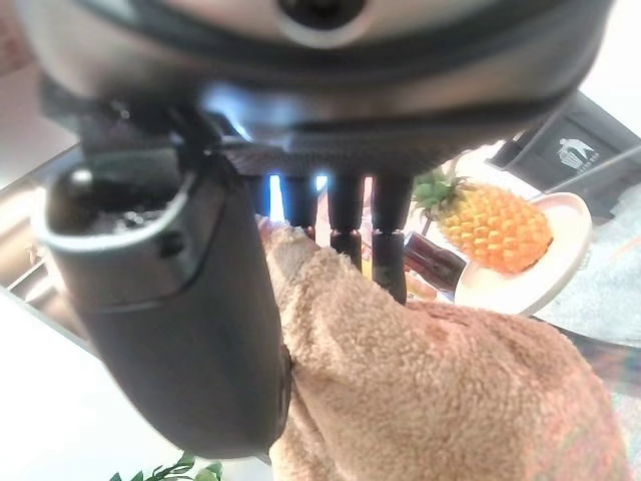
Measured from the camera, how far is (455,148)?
6.1cm

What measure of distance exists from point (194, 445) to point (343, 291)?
0.150 feet

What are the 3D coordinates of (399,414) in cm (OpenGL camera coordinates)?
(1.8, -3.8, -7.0)

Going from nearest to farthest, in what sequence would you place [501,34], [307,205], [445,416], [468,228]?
[501,34] < [445,416] < [307,205] < [468,228]

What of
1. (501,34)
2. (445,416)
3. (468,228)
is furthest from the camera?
(468,228)

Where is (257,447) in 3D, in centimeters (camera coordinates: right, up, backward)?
(-1.4, -4.4, -6.8)

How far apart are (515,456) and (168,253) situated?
0.089 m

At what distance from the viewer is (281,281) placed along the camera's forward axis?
0.079 meters

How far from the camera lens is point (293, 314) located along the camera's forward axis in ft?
0.250

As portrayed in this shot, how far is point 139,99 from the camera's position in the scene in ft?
0.147

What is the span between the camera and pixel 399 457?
73mm

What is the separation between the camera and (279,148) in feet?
0.201

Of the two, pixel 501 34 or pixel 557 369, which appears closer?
pixel 501 34

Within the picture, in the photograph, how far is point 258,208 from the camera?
10.9 centimetres

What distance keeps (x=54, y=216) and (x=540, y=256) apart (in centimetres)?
41.3

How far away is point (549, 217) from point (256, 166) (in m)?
0.397

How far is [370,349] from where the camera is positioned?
2.88 inches

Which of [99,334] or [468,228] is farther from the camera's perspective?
[468,228]

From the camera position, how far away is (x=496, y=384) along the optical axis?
0.075 meters

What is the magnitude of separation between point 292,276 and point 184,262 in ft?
0.122

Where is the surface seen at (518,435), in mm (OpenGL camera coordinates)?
(48, -44, -73)

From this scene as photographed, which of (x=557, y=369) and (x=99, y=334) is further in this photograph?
(x=557, y=369)
